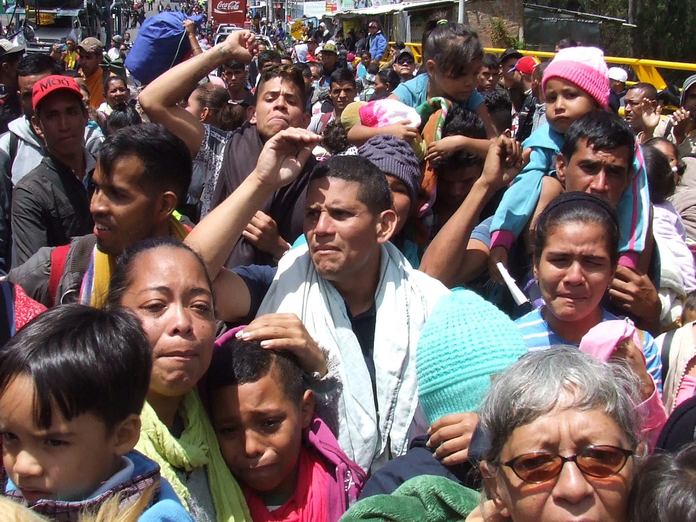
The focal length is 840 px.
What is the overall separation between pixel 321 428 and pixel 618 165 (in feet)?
5.03

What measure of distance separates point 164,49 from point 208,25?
34487mm

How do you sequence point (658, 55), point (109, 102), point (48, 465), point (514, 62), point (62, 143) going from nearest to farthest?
point (48, 465), point (62, 143), point (109, 102), point (514, 62), point (658, 55)

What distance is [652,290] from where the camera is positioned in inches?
114

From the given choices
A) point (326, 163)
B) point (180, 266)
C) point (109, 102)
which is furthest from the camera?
point (109, 102)

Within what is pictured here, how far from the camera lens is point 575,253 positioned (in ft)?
8.43

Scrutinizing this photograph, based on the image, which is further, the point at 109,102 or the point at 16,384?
the point at 109,102

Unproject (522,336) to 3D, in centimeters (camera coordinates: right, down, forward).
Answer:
(50, 22, 241)

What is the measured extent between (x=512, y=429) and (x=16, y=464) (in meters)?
1.00

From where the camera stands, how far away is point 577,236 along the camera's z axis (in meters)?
2.58

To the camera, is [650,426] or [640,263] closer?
[650,426]

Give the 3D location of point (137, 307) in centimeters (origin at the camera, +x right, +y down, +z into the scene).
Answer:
(-53, 12, 208)

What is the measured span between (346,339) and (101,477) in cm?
105

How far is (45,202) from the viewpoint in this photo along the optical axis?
364cm

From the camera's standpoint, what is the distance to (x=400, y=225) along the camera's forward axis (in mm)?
3291

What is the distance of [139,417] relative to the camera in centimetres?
176

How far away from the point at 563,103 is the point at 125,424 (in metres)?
2.54

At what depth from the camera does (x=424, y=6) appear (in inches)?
1017

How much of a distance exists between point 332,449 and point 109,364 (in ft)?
2.73

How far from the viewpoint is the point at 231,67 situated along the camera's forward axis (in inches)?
320

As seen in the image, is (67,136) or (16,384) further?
(67,136)

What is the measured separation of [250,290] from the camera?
281cm

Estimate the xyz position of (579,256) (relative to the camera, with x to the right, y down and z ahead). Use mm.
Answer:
(698, -11, 2568)
